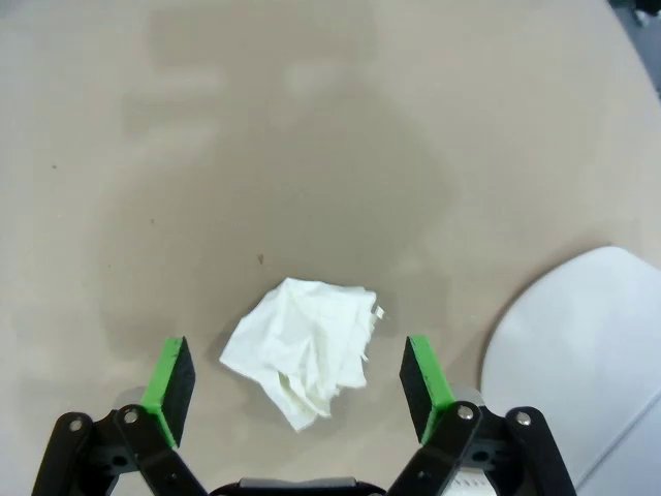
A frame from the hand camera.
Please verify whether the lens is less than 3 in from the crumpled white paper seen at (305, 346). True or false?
false
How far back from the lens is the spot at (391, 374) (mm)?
182 mm
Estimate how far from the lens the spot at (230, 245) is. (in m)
0.137 m
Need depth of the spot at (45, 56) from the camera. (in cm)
9.2 cm
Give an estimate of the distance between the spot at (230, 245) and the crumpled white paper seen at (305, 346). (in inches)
1.8 in
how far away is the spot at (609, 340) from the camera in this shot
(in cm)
12.4 cm
